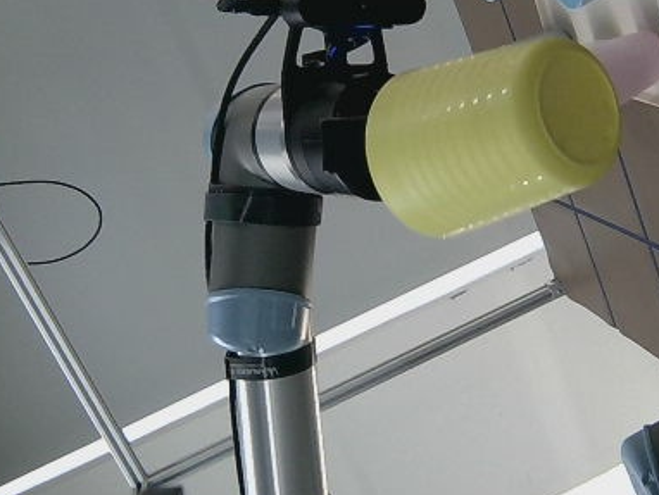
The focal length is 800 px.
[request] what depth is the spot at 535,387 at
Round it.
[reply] 216 centimeters
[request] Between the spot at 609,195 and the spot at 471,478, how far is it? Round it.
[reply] 129 centimeters
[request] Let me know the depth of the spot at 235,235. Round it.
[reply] 53 centimeters
